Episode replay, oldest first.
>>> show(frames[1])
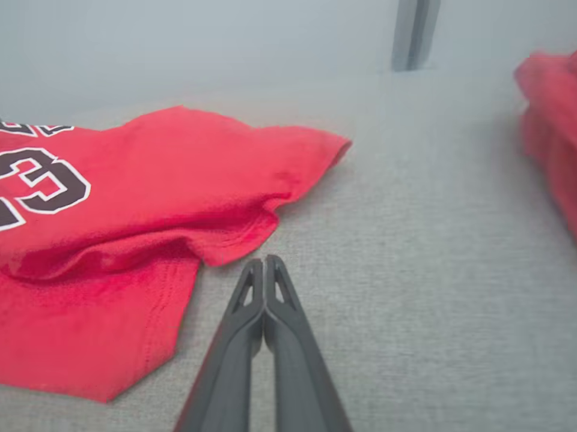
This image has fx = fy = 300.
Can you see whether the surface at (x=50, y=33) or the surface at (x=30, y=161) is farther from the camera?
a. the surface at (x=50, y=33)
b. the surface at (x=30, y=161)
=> a
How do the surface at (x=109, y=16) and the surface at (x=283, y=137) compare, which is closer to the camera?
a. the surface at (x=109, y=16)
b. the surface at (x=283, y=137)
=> b
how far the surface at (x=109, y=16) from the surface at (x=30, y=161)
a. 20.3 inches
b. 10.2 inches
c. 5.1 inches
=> a
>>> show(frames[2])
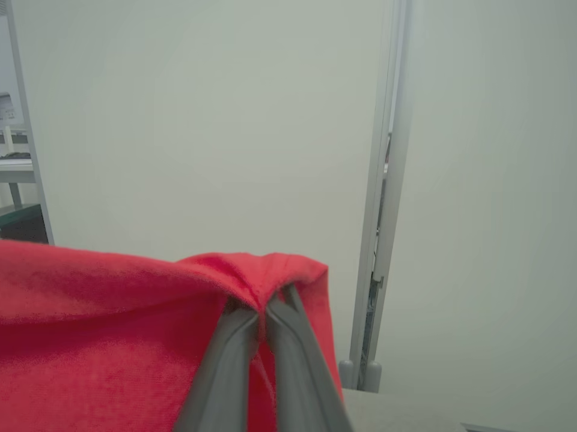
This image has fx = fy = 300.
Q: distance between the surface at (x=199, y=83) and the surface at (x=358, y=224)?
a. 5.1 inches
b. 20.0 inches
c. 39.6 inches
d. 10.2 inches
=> b
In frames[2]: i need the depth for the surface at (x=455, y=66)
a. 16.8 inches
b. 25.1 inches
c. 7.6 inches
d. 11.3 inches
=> b
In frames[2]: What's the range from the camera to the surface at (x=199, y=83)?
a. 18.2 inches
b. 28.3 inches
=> b
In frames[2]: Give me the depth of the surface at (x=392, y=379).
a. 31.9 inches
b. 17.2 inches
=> a
